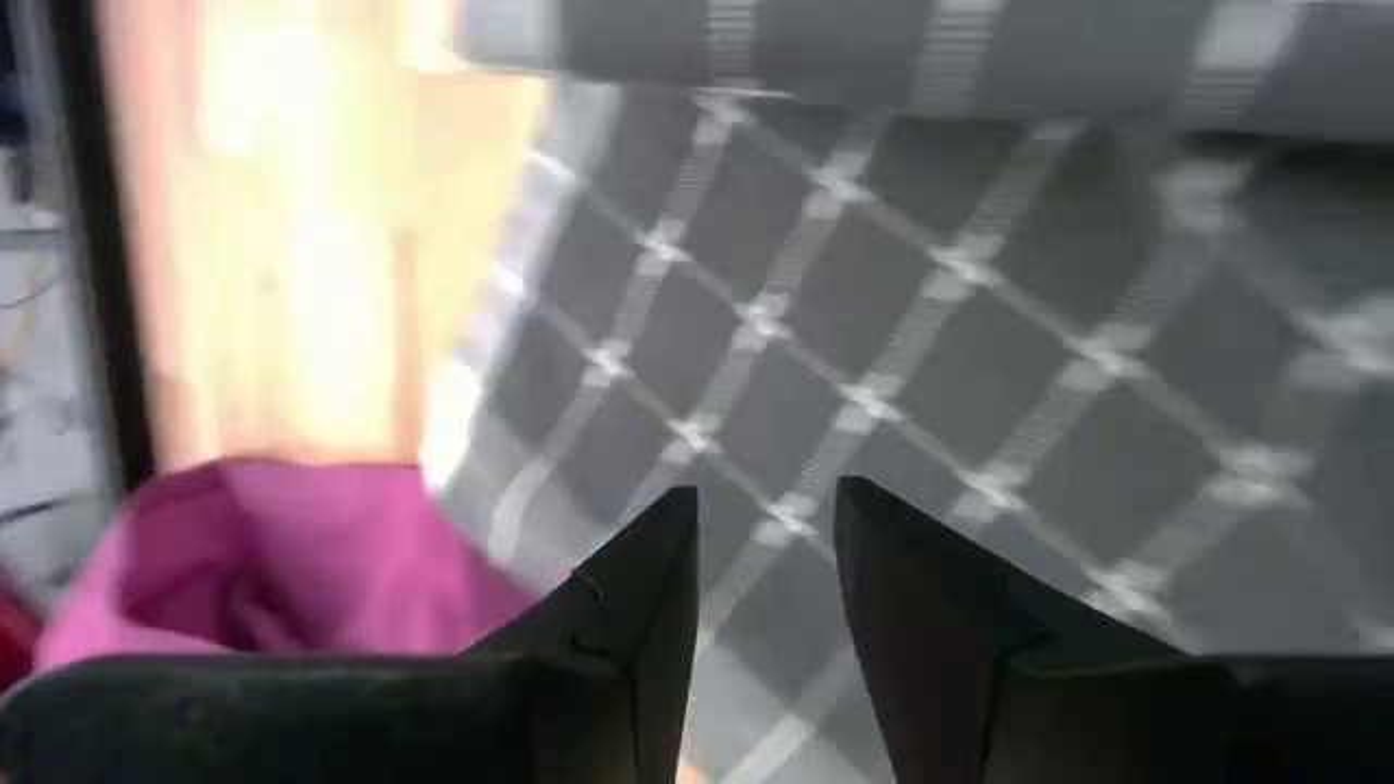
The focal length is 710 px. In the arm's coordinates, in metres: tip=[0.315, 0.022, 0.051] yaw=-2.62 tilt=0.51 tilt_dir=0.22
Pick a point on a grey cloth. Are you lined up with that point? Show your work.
Grey cloth: pixel (1037, 316)
Where the gripper would land: (877, 433)
Offset right in the picture ≈ 0.032 m
Offset up in the picture ≈ 0.028 m
Picture right, in the arm's axes = (cos(yaw), sin(yaw)) = (cos(-2.62), sin(-2.62)) = (-0.867, -0.498)
Picture up, in the arm's axes = (-sin(yaw), cos(yaw)) = (0.498, -0.867)
Move = offset right × picture right + offset up × picture up = 0.032 × (-0.867, -0.498) + 0.028 × (0.498, -0.867) = (-0.014, -0.040) m
New position = tip + move = (0.315, 0.022) + (-0.014, -0.040) = (0.301, -0.018) m
Length of the move = √((-0.014)² + (-0.040)²) = 0.042 m
Lined up (within 0.02 m)? 0.042 ≥ 0.02, so no
